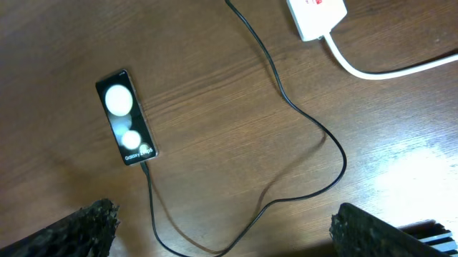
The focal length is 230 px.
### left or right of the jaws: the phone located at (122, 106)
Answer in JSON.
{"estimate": "left"}

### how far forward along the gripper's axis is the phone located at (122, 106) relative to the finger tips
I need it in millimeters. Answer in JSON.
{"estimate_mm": 326}

